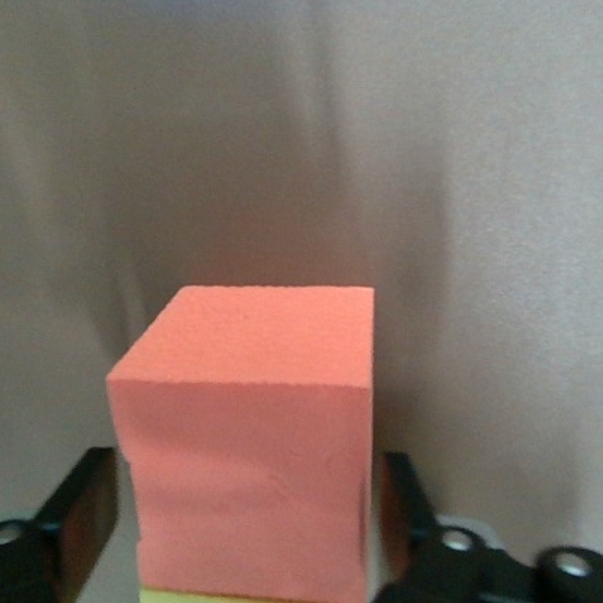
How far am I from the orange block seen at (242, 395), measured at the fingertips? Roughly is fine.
2 inches
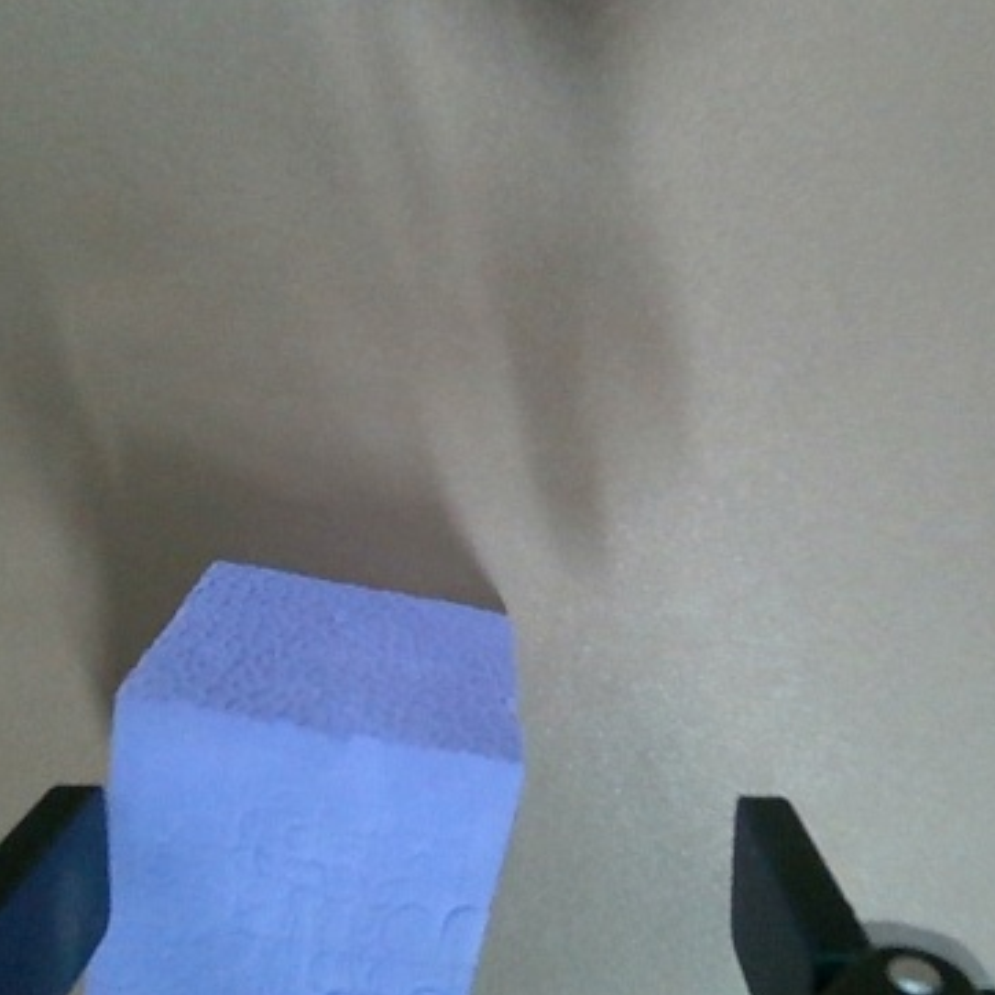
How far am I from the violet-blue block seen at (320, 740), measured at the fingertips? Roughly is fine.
1 inch
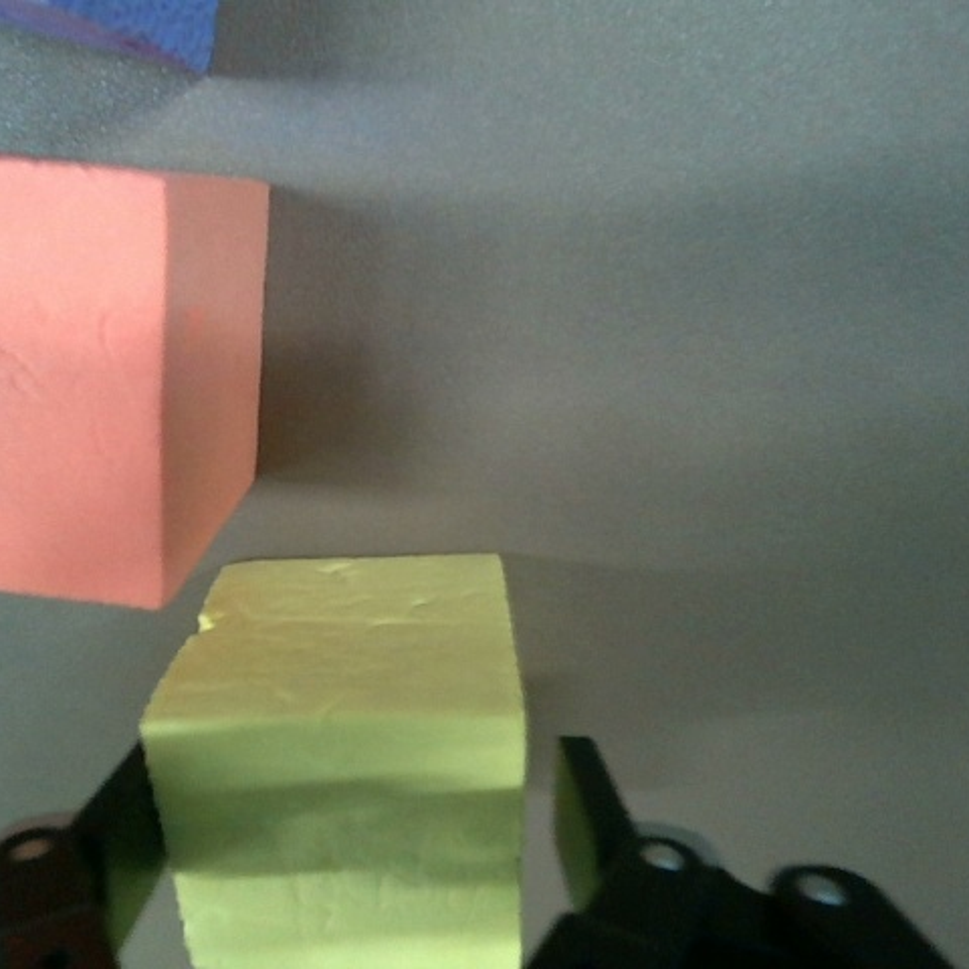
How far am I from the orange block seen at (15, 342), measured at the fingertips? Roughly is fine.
4 inches
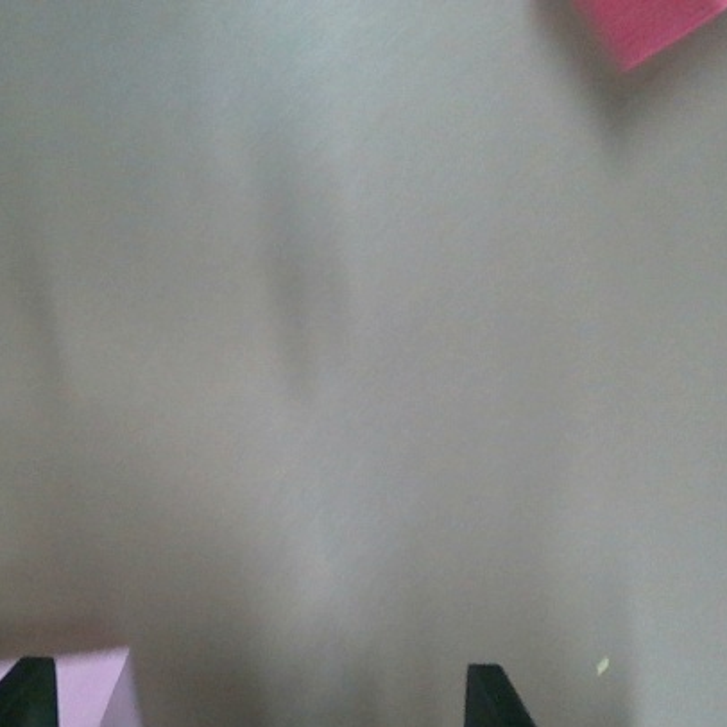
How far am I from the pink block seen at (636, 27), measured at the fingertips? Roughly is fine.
10 inches
